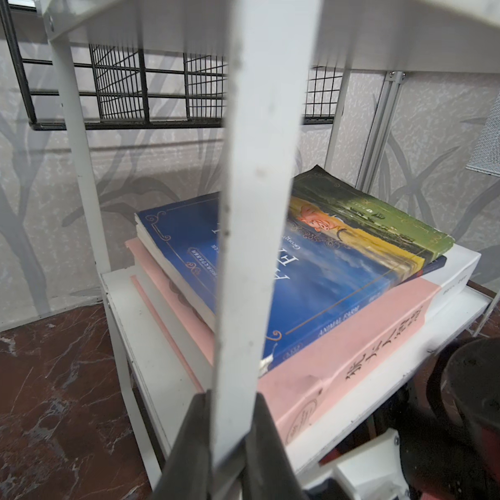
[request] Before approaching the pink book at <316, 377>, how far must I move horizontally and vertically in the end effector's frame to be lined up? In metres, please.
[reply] Right: 0.043 metres, then down: 0.024 metres
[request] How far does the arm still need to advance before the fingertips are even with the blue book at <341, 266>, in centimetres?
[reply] 9.9 centimetres
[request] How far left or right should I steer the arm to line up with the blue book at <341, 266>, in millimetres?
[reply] Right: 76 millimetres
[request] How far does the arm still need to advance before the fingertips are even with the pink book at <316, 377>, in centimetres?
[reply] 3.1 centimetres
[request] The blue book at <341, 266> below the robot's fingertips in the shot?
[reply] No
